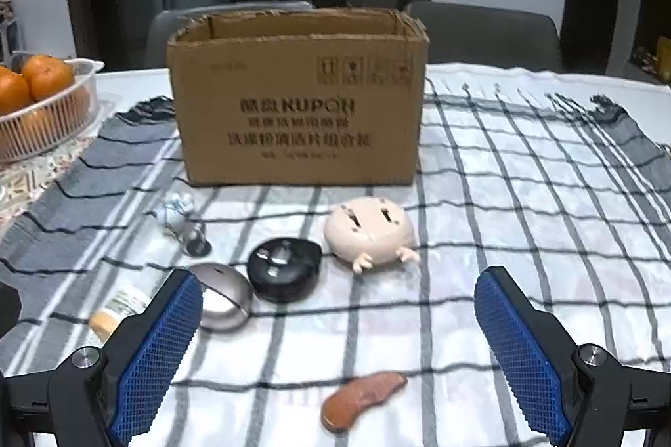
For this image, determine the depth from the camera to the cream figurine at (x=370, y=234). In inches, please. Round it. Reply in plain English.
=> Measured from the camera, the cream figurine at (x=370, y=234) is 12 in away.
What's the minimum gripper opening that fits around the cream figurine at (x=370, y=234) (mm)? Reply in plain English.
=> A grasp on the cream figurine at (x=370, y=234) requires a jaw opening of about 66 mm.
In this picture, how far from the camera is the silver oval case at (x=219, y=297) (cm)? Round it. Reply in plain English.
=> The silver oval case at (x=219, y=297) has a depth from the camera of 25 cm.
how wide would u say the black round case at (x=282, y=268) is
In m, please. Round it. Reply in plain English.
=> To fit around the black round case at (x=282, y=268), the fingers should spread 0.05 m.
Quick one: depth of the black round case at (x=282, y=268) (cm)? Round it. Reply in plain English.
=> The camera is separated from the black round case at (x=282, y=268) by 28 cm.
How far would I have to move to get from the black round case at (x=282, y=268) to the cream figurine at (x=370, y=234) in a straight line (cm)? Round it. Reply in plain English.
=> The distance separating the black round case at (x=282, y=268) and the cream figurine at (x=370, y=234) is roughly 7 cm.
